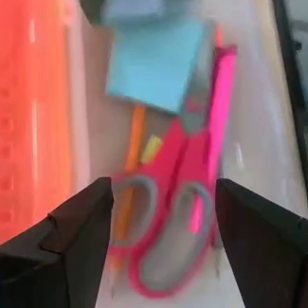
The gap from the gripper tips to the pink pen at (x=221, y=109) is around 11 cm.
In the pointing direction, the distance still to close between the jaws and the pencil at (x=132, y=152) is 8 cm.
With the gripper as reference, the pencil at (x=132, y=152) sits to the left.
